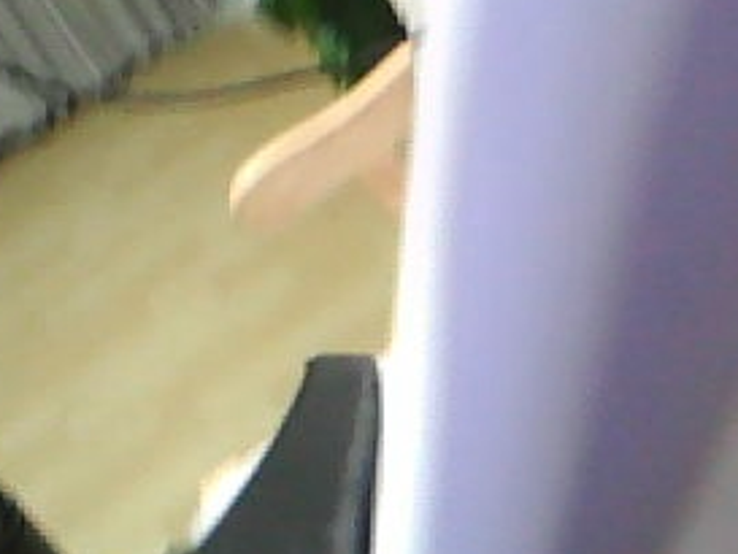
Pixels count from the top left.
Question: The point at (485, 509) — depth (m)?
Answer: Around 0.093 m.

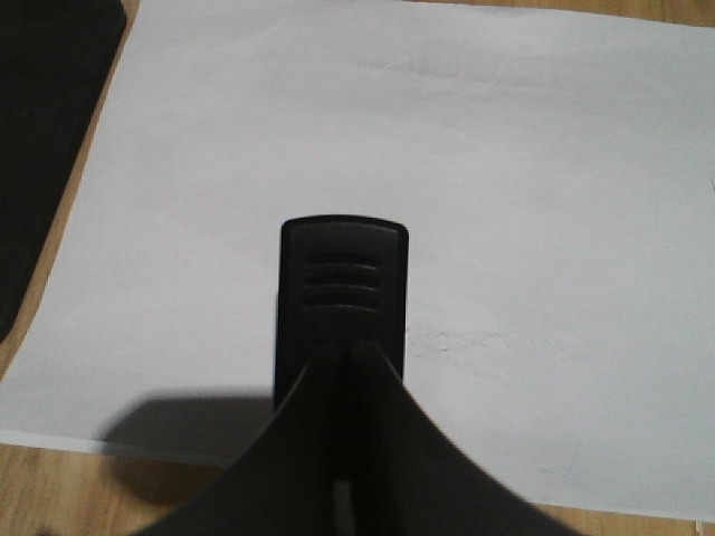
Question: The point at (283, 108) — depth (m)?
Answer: Around 0.256 m.

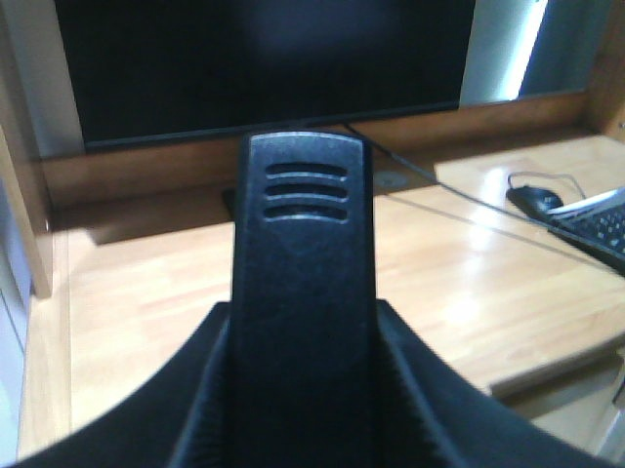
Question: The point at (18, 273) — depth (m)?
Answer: Around 0.577 m.

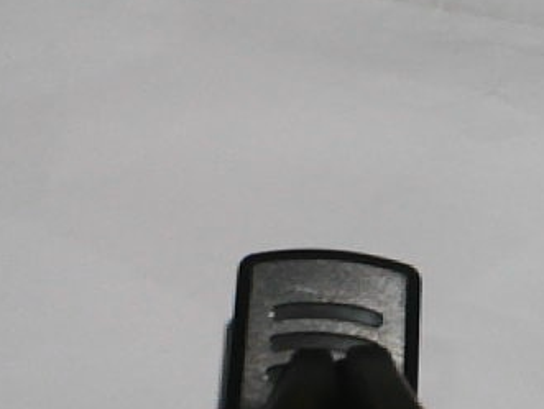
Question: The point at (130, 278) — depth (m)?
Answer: Around 0.213 m.

